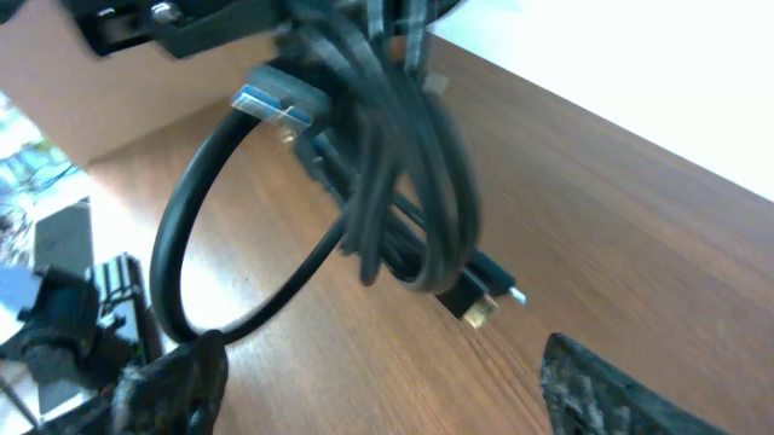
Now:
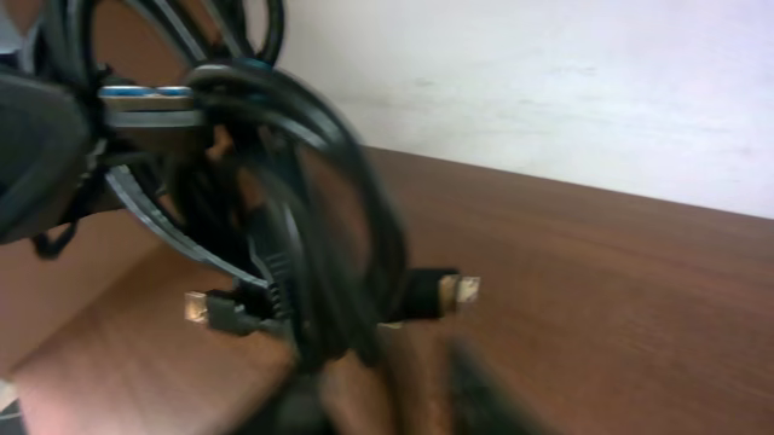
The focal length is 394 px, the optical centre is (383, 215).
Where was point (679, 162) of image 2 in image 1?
out of view
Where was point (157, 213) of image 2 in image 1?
moved
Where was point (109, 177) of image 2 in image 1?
moved
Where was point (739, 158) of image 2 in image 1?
out of view
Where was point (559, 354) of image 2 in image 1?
[617, 343]
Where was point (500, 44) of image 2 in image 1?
out of view
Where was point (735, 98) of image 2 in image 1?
out of view
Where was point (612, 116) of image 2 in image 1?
out of view
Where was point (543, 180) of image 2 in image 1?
[673, 154]
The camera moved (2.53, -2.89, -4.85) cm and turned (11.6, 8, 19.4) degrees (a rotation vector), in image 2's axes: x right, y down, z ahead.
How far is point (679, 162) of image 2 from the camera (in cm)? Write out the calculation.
Same point in image 1: out of view, so can't triangulate
Depth by eye ~ 51.6 cm
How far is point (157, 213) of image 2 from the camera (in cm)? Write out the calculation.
Same point in image 1: it moved, so can't triangulate
Depth by eye ~ 14.4 cm
